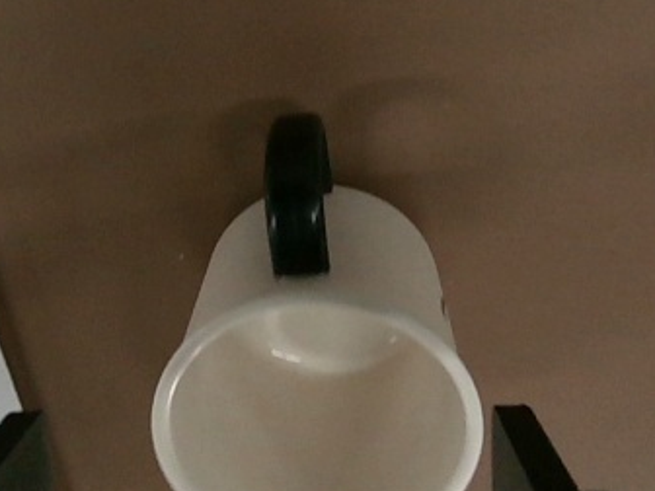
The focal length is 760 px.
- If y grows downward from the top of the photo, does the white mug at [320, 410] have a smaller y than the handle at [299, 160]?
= no
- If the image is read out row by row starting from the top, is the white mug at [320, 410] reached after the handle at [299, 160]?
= yes
